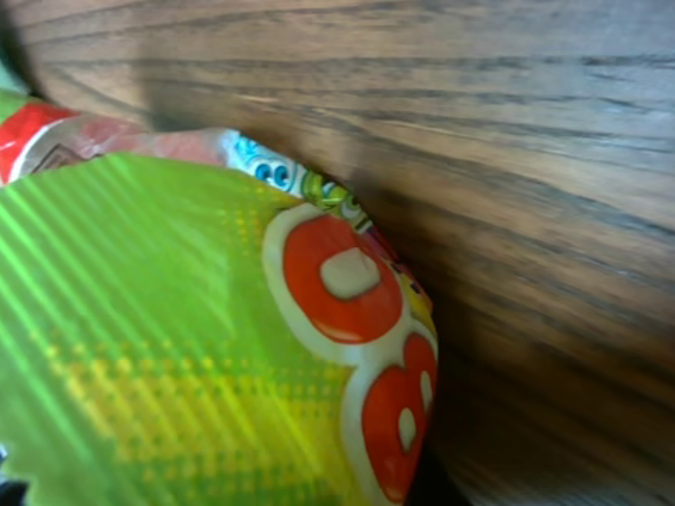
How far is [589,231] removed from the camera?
65 mm

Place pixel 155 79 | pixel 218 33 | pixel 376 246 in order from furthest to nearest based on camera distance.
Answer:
pixel 155 79 > pixel 218 33 > pixel 376 246

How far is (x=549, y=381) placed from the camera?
0.256 ft

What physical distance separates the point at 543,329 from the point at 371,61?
0.179 feet

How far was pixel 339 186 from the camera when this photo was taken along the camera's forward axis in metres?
0.094

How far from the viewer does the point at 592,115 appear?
0.194ft

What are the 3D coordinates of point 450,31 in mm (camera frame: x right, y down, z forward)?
(17, -33, 68)

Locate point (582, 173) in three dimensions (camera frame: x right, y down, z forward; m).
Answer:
(0.034, -0.011, 0.063)

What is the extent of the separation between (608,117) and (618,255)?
0.063 ft

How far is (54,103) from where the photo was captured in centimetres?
18.3

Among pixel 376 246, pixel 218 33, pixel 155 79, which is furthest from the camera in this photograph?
pixel 155 79

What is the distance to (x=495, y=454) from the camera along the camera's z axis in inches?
3.65

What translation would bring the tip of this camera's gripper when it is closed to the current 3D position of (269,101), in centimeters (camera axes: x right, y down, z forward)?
(-1.8, -6.8, 0.5)

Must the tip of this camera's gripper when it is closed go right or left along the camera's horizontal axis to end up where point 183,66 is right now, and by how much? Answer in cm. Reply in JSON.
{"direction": "left", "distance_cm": 4.2}

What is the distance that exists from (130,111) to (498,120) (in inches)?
4.75

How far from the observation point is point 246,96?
0.105 m

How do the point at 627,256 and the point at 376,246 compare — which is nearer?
the point at 627,256

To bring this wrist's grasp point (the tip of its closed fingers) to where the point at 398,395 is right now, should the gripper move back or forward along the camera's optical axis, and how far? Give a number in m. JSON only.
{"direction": "back", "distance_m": 0.029}

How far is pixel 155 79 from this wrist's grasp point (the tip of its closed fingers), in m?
0.104

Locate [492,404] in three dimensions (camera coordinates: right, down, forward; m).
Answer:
(0.031, 0.030, 0.088)

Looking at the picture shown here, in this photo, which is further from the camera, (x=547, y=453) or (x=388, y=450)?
(x=547, y=453)

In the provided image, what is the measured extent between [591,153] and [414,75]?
0.100 ft

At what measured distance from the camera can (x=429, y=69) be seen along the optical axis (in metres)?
0.072

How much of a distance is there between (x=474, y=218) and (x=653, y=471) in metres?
0.050

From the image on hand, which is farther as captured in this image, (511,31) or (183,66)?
(183,66)

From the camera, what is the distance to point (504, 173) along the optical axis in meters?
0.070

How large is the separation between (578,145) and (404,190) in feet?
0.102
